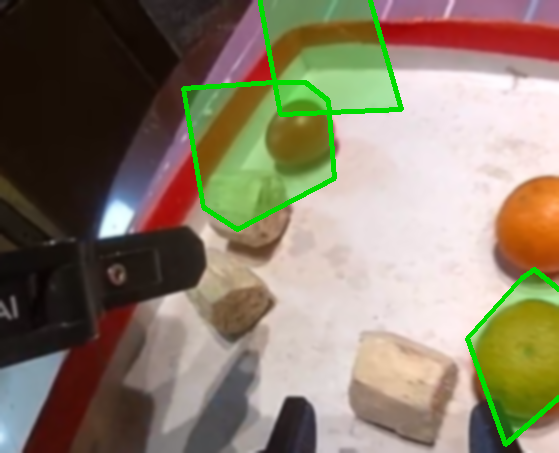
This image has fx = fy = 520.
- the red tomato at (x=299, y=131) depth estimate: 0.24m.
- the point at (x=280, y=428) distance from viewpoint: 0.10m.
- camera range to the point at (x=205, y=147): 0.26m.
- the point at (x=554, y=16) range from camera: 0.23m.
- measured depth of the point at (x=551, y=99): 0.21m.
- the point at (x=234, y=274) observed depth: 0.20m.
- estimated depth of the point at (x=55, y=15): 0.94m.
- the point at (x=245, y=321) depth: 0.20m.
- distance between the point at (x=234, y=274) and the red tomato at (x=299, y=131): 0.08m.
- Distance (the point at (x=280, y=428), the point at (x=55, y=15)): 1.07m.
